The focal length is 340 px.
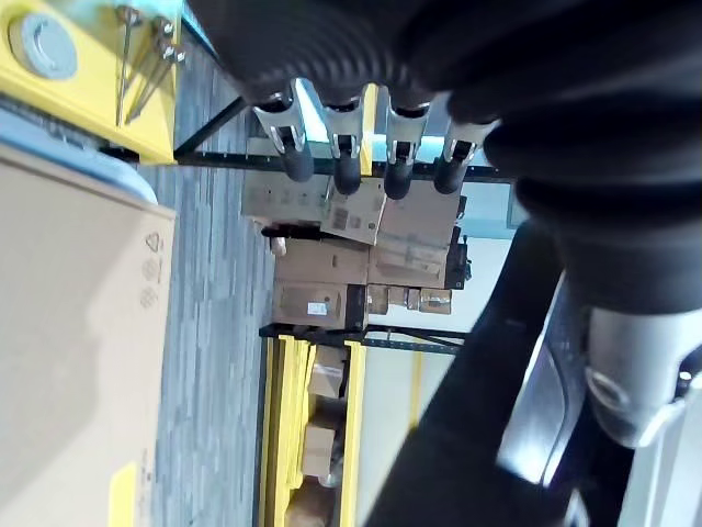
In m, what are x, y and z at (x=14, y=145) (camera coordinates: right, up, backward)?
(-0.232, 0.094, -0.227)

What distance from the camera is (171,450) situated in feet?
3.963

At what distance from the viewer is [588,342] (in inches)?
2.98

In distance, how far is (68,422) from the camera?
0.879ft

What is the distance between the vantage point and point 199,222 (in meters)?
1.247

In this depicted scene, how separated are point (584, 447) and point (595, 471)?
0.011 metres

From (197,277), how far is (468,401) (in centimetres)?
130.5

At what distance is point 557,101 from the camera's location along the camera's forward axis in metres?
0.051

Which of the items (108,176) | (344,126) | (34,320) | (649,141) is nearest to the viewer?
(649,141)

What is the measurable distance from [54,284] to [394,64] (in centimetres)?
29.4

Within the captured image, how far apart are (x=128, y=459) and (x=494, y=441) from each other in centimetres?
36.9

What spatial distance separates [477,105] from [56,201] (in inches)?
11.76

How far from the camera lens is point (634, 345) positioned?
0.226 ft

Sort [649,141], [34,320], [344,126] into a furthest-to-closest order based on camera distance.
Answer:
[34,320] → [344,126] → [649,141]

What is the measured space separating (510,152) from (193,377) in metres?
1.447

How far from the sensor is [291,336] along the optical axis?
1784 mm

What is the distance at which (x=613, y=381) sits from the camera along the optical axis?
7.5cm

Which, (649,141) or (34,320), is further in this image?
(34,320)

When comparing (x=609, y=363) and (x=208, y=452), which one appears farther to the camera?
(x=208, y=452)

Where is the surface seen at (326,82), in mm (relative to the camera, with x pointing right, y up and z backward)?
(-7, 43, -73)

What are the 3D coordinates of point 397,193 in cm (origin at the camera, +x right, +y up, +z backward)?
(2.0, 4.9, -18.2)

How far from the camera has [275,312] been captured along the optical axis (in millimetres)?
1935

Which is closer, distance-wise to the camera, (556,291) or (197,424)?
(556,291)
